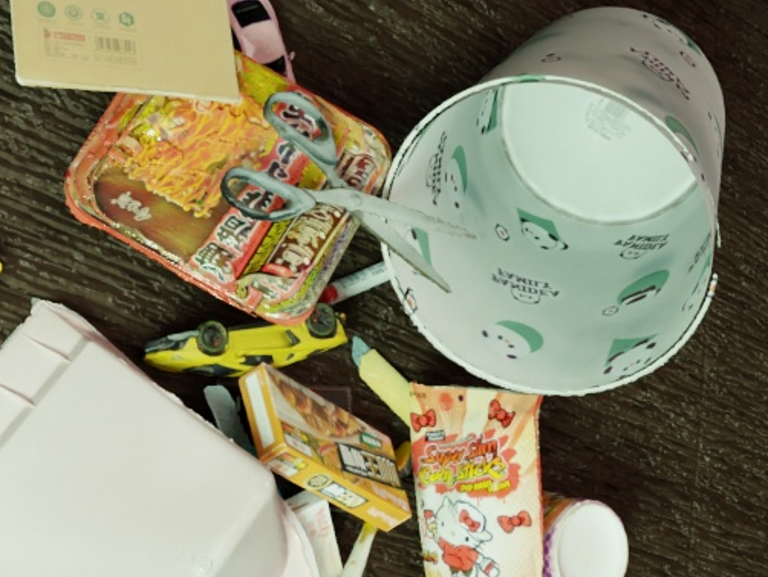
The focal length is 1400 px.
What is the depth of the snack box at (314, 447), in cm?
99.4
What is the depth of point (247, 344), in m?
0.97
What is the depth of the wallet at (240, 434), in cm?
103.6
